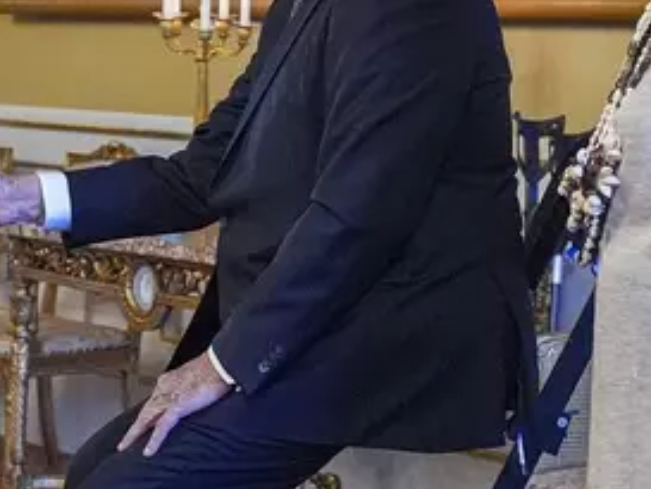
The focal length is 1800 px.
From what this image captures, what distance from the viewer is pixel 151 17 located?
500 centimetres

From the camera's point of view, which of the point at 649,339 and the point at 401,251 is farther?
the point at 401,251

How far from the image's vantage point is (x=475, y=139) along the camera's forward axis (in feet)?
7.35

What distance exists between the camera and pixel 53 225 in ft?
8.65

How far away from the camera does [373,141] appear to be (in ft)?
7.01

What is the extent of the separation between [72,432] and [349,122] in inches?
130

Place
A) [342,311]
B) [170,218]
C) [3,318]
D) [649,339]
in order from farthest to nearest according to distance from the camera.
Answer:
[3,318] > [170,218] > [342,311] > [649,339]

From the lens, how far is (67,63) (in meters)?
5.32

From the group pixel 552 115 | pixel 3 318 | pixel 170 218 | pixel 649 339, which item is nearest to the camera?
pixel 649 339

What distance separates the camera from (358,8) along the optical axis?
2.19m

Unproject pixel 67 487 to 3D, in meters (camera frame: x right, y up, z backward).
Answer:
(-0.33, -0.32, -2.34)

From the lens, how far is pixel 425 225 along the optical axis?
87.0 inches

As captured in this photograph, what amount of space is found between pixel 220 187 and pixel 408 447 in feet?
1.40

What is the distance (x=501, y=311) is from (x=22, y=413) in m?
2.39

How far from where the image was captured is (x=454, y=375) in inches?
86.5

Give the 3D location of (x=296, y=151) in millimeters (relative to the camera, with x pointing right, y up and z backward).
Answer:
(-36, 117, -2254)

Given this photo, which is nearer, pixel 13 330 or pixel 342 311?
pixel 342 311

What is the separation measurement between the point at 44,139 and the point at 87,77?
247 mm

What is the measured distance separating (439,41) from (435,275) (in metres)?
0.28

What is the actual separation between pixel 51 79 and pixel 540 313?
6.99ft

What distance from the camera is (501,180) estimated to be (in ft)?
7.44

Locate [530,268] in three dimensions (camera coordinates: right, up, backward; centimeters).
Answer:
(25, -3, -225)

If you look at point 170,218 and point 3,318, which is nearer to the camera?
point 170,218
